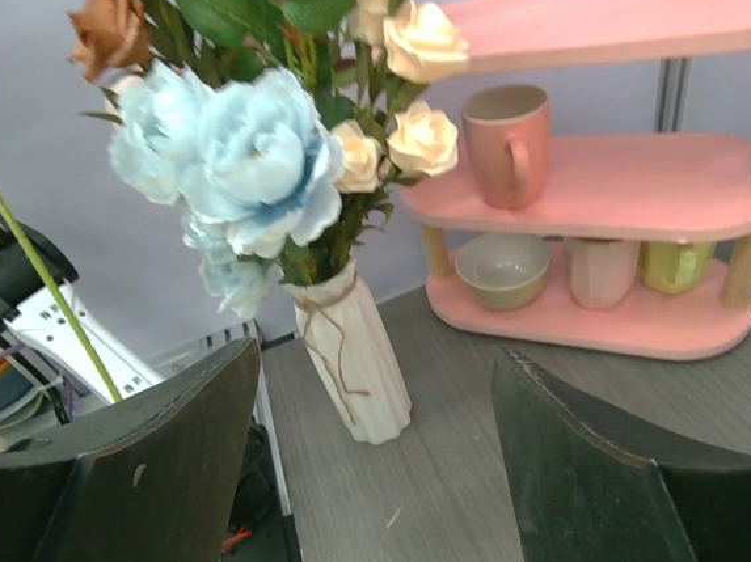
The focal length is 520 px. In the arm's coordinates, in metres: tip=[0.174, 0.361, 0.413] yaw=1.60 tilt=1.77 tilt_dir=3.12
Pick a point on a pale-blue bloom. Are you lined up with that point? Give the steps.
Pale-blue bloom: pixel (152, 147)
Where the gripper would land, going straight down: below the image
Gap right in the image ≈ -0.093 m
Gap up in the image ≈ 0.113 m
Image right, in the arm's axes = (cos(yaw), sin(yaw)) = (cos(1.60), sin(1.60)) = (-0.029, 1.000)
Image up, in the arm's axes = (-sin(yaw), cos(yaw)) = (-1.000, -0.029)
Move = gap right * image right + gap up * image up = -0.093 * (-0.029, 1.000) + 0.113 * (-1.000, -0.029) = (-0.110, -0.096) m
Target = tip + move = (0.174, 0.361) + (-0.110, -0.096) = (0.064, 0.265) m
Distance to move = sqrt((-0.110)^2 + (-0.096)^2) = 0.146 m
Lined up (within 0.02 m)? 0.146 >= 0.02, so no
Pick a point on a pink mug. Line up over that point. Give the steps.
Pink mug: pixel (507, 117)
Where the gripper would land, going straight down: below the image
Gap right in the image ≈ 0.108 m
Gap up in the image ≈ 0.394 m
Image right, in the arm's axes = (cos(yaw), sin(yaw)) = (cos(1.60), sin(1.60)) = (-0.029, 1.000)
Image up, in the arm's axes = (-sin(yaw), cos(yaw)) = (-1.000, -0.029)
Move = gap right * image right + gap up * image up = 0.108 * (-0.029, 1.000) + 0.394 * (-1.000, -0.029) = (-0.397, 0.097) m
Target = tip + move = (0.174, 0.361) + (-0.397, 0.097) = (-0.223, 0.458) m
Distance to move = sqrt((-0.397)^2 + 0.097^2) = 0.409 m
Lined up before the move (within 0.02 m)? 0.409 >= 0.02, so no
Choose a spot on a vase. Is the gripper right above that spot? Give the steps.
Vase: pixel (340, 320)
Where the gripper would land, going straight down: below the image
Gap right in the image ≈ -0.077 m
Gap up in the image ≈ 0.240 m
Image right, in the arm's axes = (cos(yaw), sin(yaw)) = (cos(1.60), sin(1.60)) = (-0.029, 1.000)
Image up, in the arm's axes = (-sin(yaw), cos(yaw)) = (-1.000, -0.029)
Move = gap right * image right + gap up * image up = -0.077 * (-0.029, 1.000) + 0.240 * (-1.000, -0.029) = (-0.238, -0.084) m
Target = tip + move = (0.174, 0.361) + (-0.238, -0.084) = (-0.064, 0.277) m
Distance to move = sqrt((-0.238)^2 + (-0.084)^2) = 0.252 m
Lined up (within 0.02 m)? 0.252 >= 0.02, so no
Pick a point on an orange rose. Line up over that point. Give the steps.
Orange rose: pixel (112, 34)
Where the gripper would land, going straight down: below the image
Gap right in the image ≈ -0.129 m
Gap up in the image ≈ 0.196 m
Image right, in the arm's axes = (cos(yaw), sin(yaw)) = (cos(1.60), sin(1.60)) = (-0.029, 1.000)
Image up, in the arm's axes = (-sin(yaw), cos(yaw)) = (-1.000, -0.029)
Move = gap right * image right + gap up * image up = -0.129 * (-0.029, 1.000) + 0.196 * (-1.000, -0.029) = (-0.192, -0.135) m
Target = tip + move = (0.174, 0.361) + (-0.192, -0.135) = (-0.018, 0.226) m
Distance to move = sqrt((-0.192)^2 + (-0.135)^2) = 0.235 m
Lined up before the move (within 0.02 m)? 0.235 >= 0.02, so no
